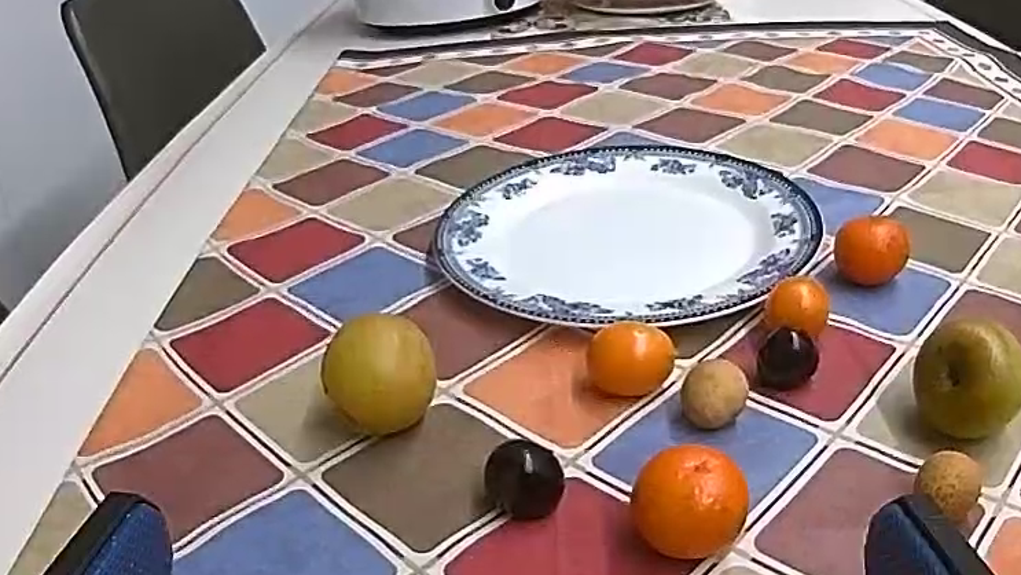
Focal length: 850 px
Judging by the image, how wide do you think the large orange near column 691, row 495 is?

3.9 cm

The white plate near column 599, row 235 and the large orange near column 691, row 495: which of them is farther from the lens?

the white plate

